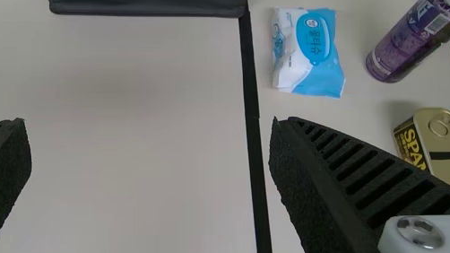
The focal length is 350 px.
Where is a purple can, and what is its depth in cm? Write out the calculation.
Location: (430, 24)
Endpoints: (406, 14), (438, 45)
Apparent span = √((438 − 406)² + (45 − 14)²) = 45 px
True span ≈ 5.1 cm
Distance from the camera = focal length × true span / apparent span = 350 × 5.1 / 45 = 39.7 cm
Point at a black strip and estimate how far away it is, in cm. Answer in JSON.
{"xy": [247, 52], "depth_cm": 51.4}
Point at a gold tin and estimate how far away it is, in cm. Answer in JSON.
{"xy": [428, 139], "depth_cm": 41.4}
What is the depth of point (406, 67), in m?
0.46
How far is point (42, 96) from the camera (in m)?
0.48
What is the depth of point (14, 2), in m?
0.54
